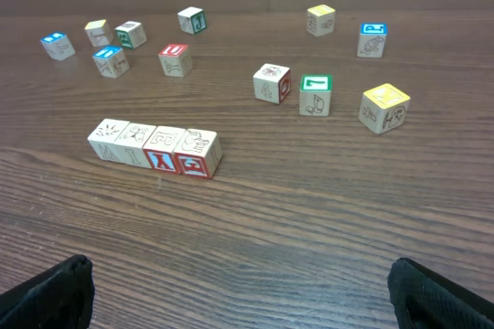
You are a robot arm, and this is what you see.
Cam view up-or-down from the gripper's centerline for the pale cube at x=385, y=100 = up
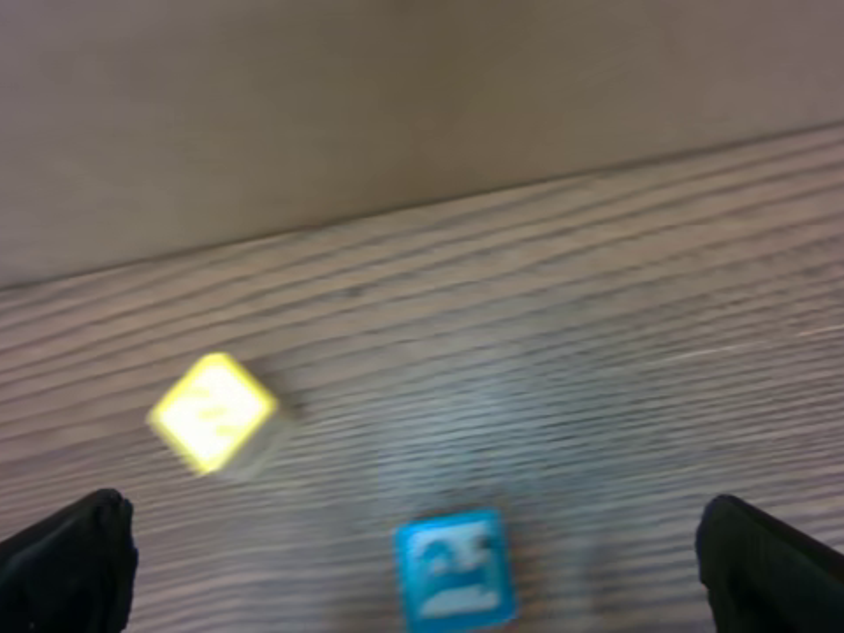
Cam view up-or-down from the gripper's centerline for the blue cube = down
